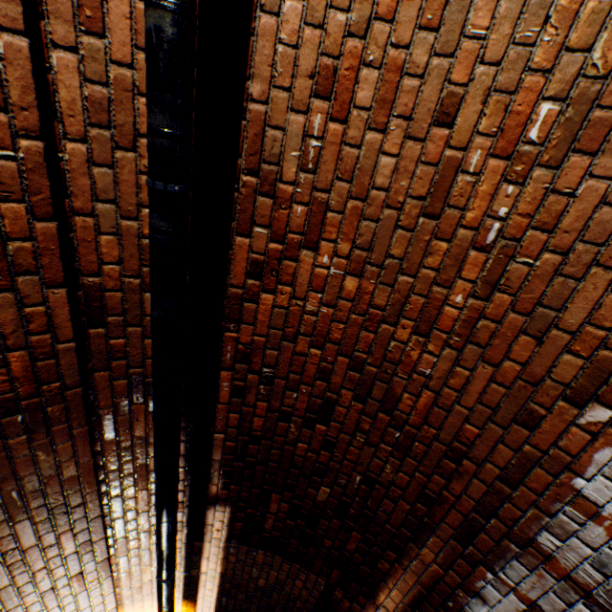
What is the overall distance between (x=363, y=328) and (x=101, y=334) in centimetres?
152

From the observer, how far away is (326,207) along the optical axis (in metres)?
1.60

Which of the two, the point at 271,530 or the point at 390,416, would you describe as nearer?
the point at 390,416

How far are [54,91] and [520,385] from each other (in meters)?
2.47

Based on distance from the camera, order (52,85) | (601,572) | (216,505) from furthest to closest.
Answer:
(216,505)
(601,572)
(52,85)

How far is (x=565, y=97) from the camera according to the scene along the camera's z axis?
3.92 ft

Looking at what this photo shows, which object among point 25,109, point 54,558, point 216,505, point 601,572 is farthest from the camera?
point 216,505

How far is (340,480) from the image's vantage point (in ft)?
7.91

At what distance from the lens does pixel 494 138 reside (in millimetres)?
1323

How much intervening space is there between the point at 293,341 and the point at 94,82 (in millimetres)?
1563

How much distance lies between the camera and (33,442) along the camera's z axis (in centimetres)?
172

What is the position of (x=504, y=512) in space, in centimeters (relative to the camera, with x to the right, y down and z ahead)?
(115, 119, 177)

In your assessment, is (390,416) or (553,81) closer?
(553,81)

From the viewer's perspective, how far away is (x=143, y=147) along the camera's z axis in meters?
1.39

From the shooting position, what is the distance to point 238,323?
1929 mm

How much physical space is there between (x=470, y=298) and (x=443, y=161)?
689 millimetres

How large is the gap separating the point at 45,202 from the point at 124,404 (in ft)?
4.40

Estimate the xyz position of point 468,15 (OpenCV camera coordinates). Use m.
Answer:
(0.64, -1.15, 1.21)

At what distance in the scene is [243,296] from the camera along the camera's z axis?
72.6 inches

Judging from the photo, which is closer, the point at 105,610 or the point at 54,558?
the point at 54,558

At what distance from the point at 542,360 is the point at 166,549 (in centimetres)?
275

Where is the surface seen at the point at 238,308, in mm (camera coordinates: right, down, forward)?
(-414, 15, 1878)

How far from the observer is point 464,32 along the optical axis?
48.4 inches
